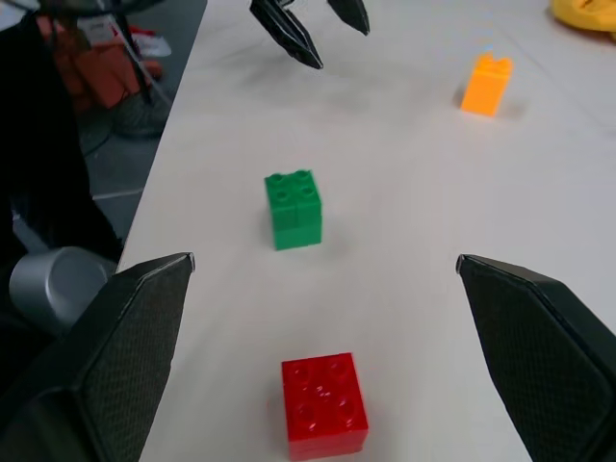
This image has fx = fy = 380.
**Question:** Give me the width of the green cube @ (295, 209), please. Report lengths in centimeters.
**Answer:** 3.0 centimeters

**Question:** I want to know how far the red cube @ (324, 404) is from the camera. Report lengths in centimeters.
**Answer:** 14.7 centimeters

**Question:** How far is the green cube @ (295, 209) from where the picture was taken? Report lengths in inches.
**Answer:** 8.8 inches

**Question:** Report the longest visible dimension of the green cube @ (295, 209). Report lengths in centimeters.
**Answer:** 4.7 centimeters

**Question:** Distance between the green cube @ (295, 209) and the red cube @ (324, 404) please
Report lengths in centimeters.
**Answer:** 11.1 centimeters

